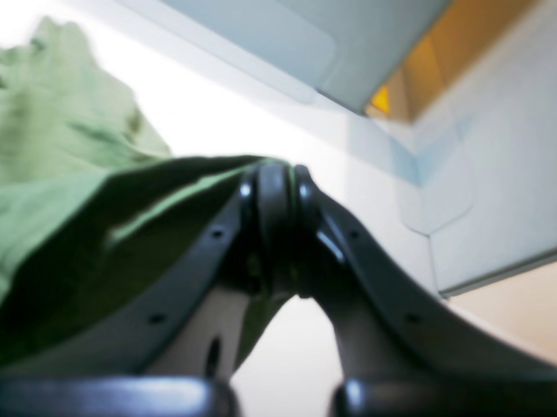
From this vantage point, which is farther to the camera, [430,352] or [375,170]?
[375,170]

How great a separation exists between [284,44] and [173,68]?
0.197 meters

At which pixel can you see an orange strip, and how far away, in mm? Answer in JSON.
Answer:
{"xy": [438, 63], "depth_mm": 635}

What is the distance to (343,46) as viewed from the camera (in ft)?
1.724

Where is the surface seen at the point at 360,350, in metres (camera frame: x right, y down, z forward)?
(0.018, 0.032, 0.071)

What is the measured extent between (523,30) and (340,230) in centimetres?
59.9

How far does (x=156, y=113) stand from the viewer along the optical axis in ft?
1.301

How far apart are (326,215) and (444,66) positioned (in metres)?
0.674

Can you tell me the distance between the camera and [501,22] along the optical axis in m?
0.516

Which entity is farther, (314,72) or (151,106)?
(314,72)

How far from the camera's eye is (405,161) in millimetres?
587

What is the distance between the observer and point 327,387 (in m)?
0.320

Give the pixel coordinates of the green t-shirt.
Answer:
(21,173)

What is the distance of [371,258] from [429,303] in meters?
0.017

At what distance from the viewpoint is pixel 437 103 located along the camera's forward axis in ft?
1.980

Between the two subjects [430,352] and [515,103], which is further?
[515,103]

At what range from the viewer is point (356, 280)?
0.069 metres

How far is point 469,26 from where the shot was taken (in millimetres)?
585

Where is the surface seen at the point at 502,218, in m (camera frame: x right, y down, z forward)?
(0.298, 0.014, 0.412)
